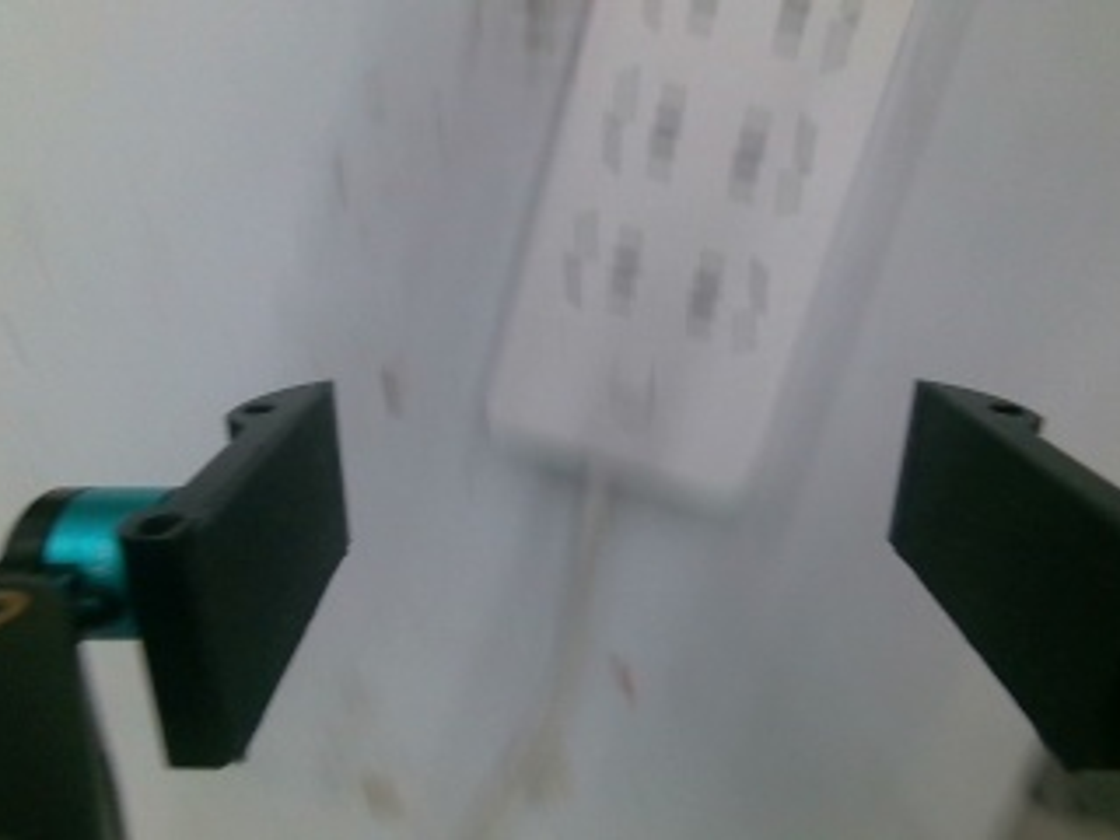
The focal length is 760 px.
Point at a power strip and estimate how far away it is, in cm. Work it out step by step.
Pixel: (726, 96)
Opposite edges: (550, 174), (822, 253)
Apparent span = sqrt((822 - 550)^2 + (253 - 174)^2) = 283 px
Physical span ≈ 8.3 cm
Distance from the camera = focal length * physical span / apparent span = 760 * 8.3 / 283 = 22.3 cm
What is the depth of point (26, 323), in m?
0.28
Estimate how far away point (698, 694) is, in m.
0.28
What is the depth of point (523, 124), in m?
0.25
